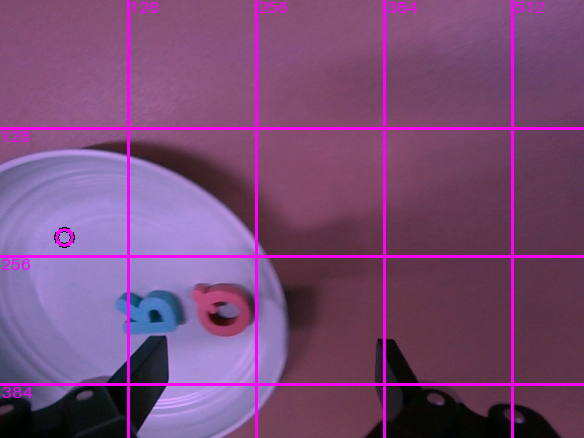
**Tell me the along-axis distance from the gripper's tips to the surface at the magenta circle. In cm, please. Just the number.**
4.7

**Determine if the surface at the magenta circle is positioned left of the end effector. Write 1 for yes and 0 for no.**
1

